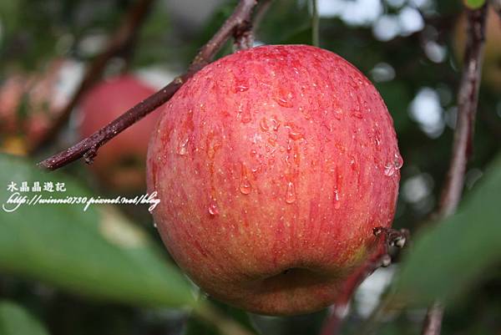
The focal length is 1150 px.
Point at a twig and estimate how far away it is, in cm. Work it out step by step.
Pixel: (465, 114)
Opposite edges: (447, 215), (482, 7)
Size in the image = sqrt((482 - 447)**2 + (215 - 7)**2) = 211 px
Real size ~ 8.7 cm
Depth = focal length * real size / size in the image = 1150 * 8.7 / 211 = 47.4 cm
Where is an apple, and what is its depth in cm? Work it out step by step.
Pixel: (275, 178)
Opposite edges: (247, 308), (302, 45)
Size in the image = sqrt((302 - 247)**2 + (308 - 45)**2) = 269 px
Real size ~ 9.0 cm
Depth = focal length * real size / size in the image = 1150 * 9.0 / 269 = 38.5 cm
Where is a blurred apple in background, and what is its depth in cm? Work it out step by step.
Pixel: (127, 144)
Opposite edges: (113, 78), (124, 192)
Size in the image = sqrt((124 - 113)**2 + (192 - 78)**2) = 115 px
Real size ~ 7.5 cm
Depth = focal length * real size / size in the image = 1150 * 7.5 / 115 = 75.0 cm
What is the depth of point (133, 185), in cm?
76.0
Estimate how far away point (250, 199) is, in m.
0.379
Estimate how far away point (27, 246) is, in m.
0.293
